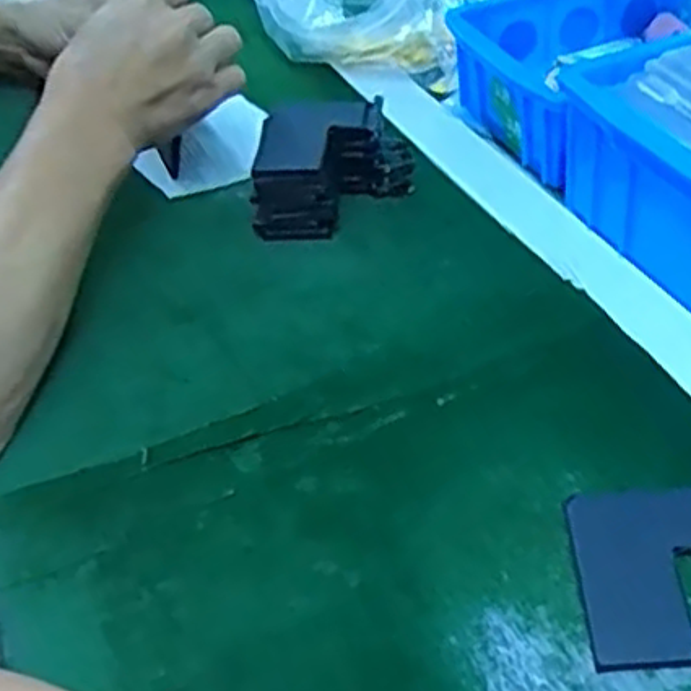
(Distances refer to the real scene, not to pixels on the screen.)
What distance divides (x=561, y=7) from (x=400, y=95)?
12.0 centimetres

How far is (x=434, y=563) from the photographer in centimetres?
36.6

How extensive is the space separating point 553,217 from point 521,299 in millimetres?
75

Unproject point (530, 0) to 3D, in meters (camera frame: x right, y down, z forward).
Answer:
(0.120, -0.222, 0.622)

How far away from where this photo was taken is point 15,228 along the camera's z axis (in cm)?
44.6

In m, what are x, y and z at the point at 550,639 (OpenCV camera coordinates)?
(0.073, 0.105, 0.334)

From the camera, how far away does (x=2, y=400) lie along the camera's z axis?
0.423 meters

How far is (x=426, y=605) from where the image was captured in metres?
0.353

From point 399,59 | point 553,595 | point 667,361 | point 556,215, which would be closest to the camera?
point 553,595

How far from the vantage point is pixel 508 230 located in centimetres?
52.8

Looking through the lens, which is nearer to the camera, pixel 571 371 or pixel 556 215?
pixel 571 371

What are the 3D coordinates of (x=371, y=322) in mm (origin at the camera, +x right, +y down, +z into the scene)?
(13, -11, 481)

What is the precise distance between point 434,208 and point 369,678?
296 millimetres

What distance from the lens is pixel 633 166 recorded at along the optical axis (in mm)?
466

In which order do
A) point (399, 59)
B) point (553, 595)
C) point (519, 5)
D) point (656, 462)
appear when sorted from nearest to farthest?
point (553, 595), point (656, 462), point (519, 5), point (399, 59)

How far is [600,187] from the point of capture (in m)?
0.504

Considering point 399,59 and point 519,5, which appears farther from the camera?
point 399,59

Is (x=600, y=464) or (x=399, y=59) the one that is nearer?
(x=600, y=464)

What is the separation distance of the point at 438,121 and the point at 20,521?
36.6cm

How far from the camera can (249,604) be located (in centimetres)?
35.6

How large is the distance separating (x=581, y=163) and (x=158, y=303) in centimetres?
23.6

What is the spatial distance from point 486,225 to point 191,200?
0.179m

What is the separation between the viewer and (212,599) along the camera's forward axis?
361 millimetres
